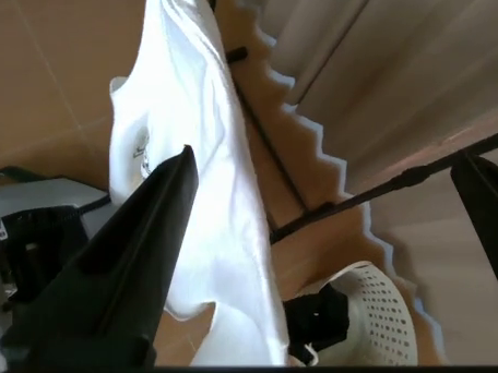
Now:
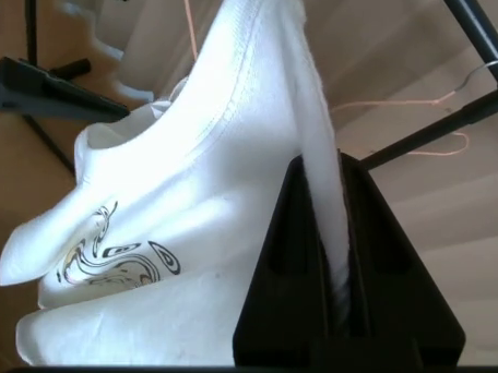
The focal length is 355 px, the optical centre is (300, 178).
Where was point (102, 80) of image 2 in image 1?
[254, 65]
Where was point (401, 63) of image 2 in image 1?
out of view
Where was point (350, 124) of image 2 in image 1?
[480, 119]
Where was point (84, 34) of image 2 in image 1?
[250, 24]
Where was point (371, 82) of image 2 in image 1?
out of view
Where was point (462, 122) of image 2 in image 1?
out of view
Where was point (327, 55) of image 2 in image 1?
[464, 44]
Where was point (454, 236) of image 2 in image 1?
out of view
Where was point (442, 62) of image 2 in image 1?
out of view
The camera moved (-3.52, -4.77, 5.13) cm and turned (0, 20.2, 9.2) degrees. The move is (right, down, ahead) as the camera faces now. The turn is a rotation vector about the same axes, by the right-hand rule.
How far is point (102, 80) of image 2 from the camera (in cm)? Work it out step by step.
In image 1: (254, 65)
Lens distortion: small
Corrected for the turn = (254, 65) rotated by (0, -20.2, -9.2) degrees = (94, 71)
Disparity in y = 71 - 80 = -9 px, too small to triangulate
Depth by eye ≈ 120.7 cm
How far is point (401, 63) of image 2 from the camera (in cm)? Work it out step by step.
In image 1: out of view, so can't triangulate
Depth by eye ≈ 66.0 cm
